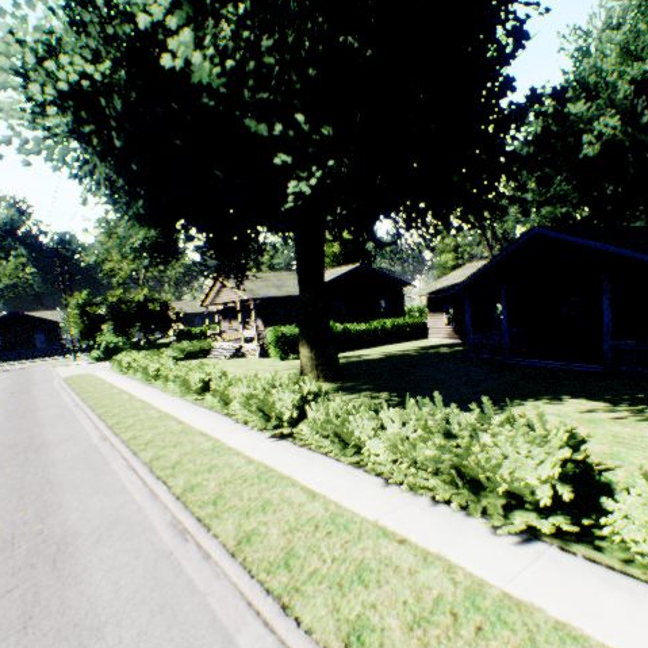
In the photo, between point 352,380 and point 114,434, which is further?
point 352,380

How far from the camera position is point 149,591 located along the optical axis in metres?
5.60

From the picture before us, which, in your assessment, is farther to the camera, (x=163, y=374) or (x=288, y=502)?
(x=163, y=374)

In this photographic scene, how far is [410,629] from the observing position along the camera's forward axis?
4115 millimetres

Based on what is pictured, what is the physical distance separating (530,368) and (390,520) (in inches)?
540

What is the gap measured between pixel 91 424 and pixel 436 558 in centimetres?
1470

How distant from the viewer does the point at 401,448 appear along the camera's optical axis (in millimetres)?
7317

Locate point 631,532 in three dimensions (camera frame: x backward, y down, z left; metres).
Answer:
(-4.60, 2.45, -3.60)

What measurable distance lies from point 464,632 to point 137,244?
20.9 metres

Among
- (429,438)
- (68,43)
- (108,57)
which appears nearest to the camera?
(429,438)

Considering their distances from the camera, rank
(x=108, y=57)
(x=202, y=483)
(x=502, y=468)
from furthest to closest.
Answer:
(x=108, y=57) → (x=202, y=483) → (x=502, y=468)

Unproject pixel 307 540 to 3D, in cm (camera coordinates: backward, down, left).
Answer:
(-609, 314, 21)

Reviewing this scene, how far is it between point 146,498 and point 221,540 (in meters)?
3.00

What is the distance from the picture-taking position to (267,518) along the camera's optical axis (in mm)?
6922

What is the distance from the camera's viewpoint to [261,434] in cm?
1186

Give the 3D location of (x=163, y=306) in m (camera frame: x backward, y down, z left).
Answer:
(-49.01, -1.61, 17.13)

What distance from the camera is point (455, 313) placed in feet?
99.2

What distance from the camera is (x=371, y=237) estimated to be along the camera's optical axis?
15023 mm

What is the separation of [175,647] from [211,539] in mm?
1979

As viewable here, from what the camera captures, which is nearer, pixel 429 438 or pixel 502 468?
pixel 502 468

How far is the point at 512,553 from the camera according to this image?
5.10 m

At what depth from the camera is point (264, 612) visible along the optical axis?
4.77m

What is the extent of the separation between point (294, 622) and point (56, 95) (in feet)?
46.7
